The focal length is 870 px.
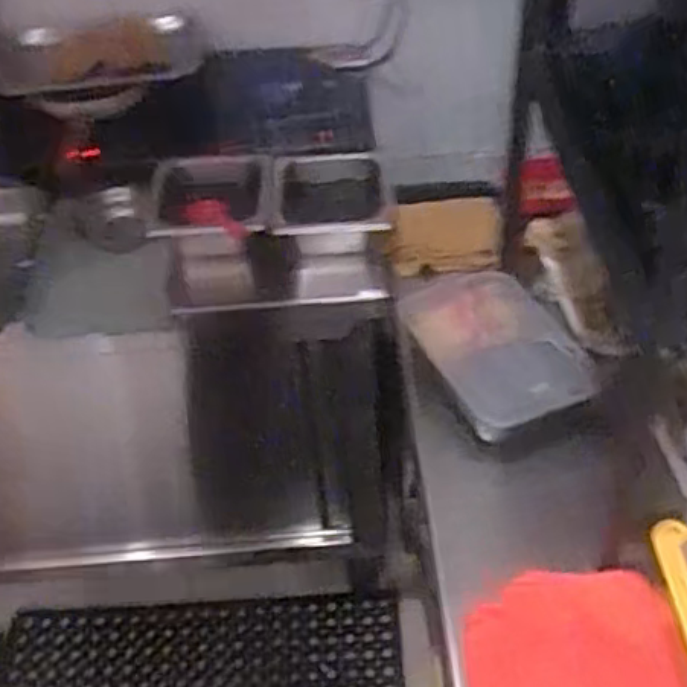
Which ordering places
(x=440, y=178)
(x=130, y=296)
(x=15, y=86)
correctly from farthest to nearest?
1. (x=440, y=178)
2. (x=15, y=86)
3. (x=130, y=296)

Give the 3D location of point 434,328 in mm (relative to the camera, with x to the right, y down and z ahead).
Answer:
(113, -18, 1068)

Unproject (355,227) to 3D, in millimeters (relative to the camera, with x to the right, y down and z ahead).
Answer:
(16, -150, 1137)

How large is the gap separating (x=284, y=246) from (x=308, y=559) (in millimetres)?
694

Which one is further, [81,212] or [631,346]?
[81,212]

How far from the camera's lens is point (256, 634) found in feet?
5.442

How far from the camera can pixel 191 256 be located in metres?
1.169

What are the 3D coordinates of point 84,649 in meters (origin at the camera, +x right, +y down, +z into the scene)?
(-0.500, 0.592, 1.677)

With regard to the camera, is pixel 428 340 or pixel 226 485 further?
pixel 226 485

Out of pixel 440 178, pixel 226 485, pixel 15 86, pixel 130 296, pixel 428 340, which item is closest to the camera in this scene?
pixel 428 340

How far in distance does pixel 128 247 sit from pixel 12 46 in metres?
0.473

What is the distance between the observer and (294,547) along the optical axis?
158.7cm

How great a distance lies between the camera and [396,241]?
1.150 m

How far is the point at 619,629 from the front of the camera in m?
0.779

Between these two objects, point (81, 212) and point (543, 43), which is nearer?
point (543, 43)

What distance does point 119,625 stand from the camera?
1687mm

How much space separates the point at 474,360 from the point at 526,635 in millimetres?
313

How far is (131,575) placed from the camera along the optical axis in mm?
1588

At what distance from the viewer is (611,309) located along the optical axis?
3.304ft

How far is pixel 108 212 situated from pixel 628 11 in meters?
0.718

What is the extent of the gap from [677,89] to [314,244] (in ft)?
1.577

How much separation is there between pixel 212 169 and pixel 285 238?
0.591 ft

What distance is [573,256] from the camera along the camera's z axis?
40.20 inches
